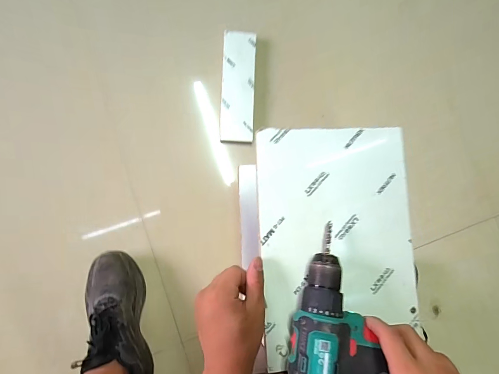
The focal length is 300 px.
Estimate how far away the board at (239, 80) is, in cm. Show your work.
Edge pixels: (239, 31), (235, 142)
Physical size ≈ 25.0 cm
Size in the image = √((239 - 235)² + (142 - 31)²) = 111 px
Distance from the camera = focal length · physical size / size in the image = 300 · 25.0 / 111 = 67.6 cm
